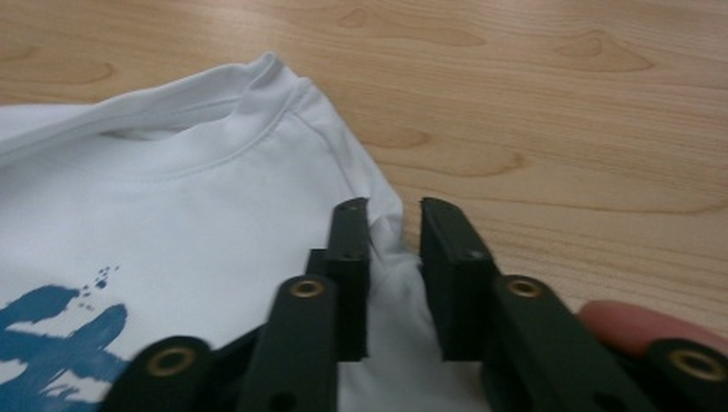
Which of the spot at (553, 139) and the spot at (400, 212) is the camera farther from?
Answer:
The spot at (553, 139).
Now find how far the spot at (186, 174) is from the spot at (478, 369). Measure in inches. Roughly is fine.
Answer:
About 4 in.
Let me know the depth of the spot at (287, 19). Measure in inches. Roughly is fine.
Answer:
About 7 in.
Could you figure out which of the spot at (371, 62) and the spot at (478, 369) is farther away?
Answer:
The spot at (371, 62).
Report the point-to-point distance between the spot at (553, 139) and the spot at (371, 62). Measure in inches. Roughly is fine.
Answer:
About 3 in.
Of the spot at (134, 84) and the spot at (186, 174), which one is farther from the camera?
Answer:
The spot at (134, 84).
